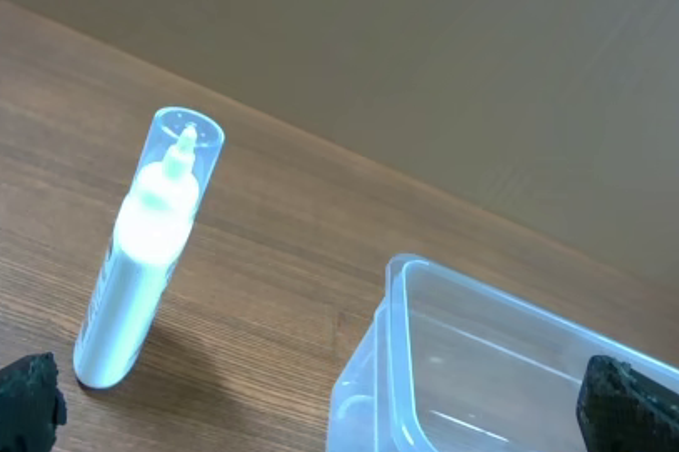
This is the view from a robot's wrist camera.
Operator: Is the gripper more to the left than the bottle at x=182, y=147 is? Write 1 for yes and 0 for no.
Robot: 0
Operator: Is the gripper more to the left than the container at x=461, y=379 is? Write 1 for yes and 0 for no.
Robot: 1
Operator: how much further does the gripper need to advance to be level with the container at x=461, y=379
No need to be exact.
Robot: Around 16 centimetres to go.
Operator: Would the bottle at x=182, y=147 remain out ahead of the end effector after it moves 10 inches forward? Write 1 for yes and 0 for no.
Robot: 0
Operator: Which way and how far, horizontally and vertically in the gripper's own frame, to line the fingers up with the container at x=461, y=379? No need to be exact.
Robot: It's 8 centimetres right and 16 centimetres down.
